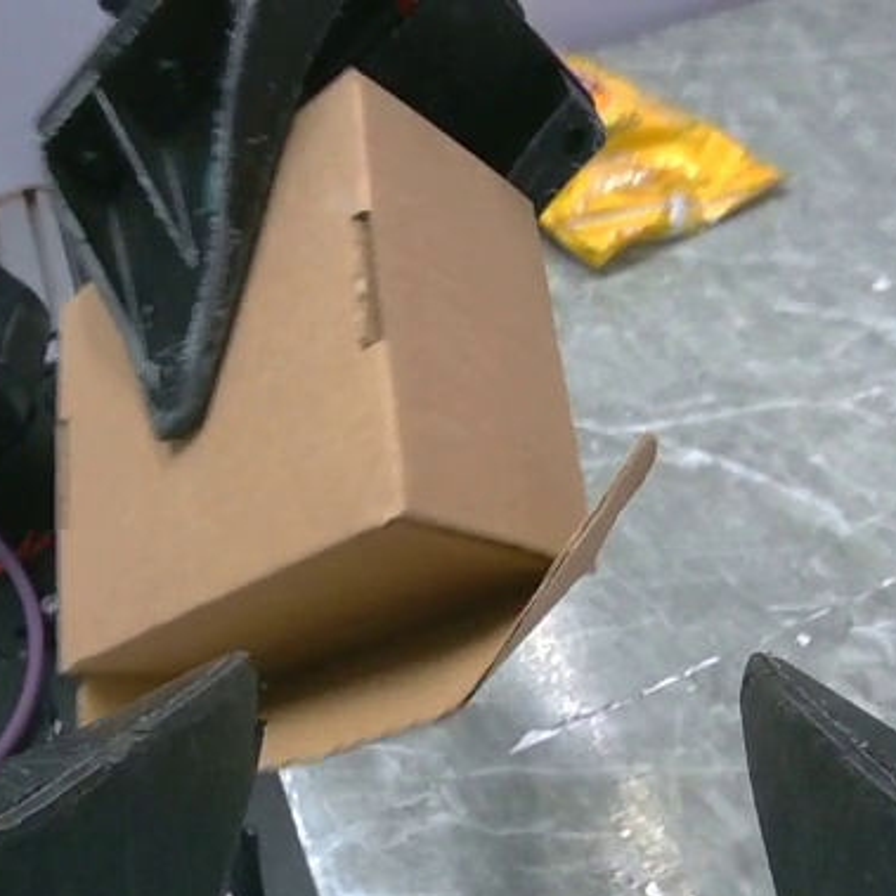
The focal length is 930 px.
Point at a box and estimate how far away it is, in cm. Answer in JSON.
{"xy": [367, 521], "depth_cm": 16.3}
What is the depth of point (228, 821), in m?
0.131
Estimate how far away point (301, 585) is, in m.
0.183
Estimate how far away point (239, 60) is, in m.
0.186
